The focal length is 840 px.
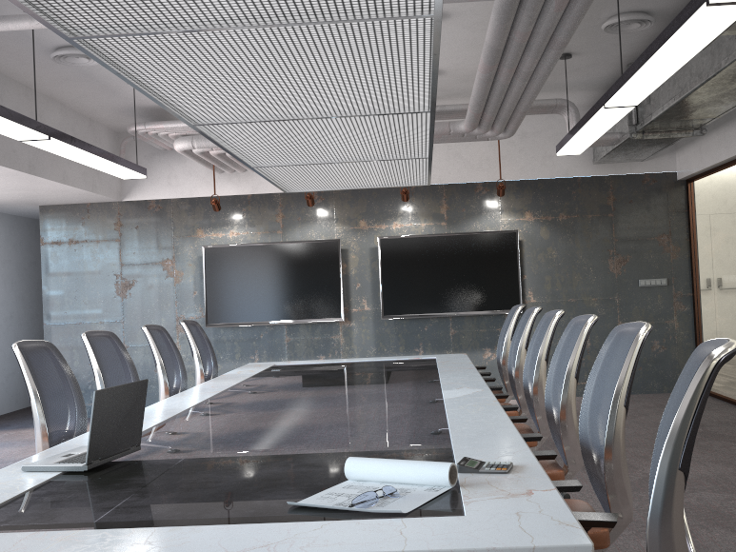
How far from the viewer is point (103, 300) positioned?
396 inches

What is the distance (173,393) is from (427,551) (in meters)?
4.49

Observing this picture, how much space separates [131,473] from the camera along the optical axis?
9.51 ft

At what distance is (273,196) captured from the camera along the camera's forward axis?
9950 mm

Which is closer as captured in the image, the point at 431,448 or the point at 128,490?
the point at 128,490

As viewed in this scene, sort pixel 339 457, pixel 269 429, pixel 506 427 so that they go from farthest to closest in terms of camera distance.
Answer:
pixel 269 429
pixel 506 427
pixel 339 457

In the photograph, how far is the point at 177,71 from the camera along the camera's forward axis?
3657mm

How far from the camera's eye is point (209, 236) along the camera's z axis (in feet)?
32.8

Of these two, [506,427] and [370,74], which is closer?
[506,427]

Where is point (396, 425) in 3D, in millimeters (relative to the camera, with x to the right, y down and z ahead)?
(123, 642, 3617)

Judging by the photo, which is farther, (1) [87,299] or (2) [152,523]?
(1) [87,299]

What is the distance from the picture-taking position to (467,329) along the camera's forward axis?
9780mm

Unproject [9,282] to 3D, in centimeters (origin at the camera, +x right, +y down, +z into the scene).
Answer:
(-467, 8, 1112)

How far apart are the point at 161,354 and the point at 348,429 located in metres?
2.75

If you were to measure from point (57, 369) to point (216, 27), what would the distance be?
2.17 meters

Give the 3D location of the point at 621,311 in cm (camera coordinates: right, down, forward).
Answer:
(292, 41, 966)

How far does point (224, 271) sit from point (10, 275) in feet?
10.7

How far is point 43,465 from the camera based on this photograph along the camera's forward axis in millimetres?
2989

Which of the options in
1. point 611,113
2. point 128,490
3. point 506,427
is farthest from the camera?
point 611,113

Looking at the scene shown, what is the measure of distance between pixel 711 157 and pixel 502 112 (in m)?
2.63

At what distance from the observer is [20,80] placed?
24.8 ft

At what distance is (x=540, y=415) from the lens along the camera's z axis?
4.83 meters

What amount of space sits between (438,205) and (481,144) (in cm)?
87
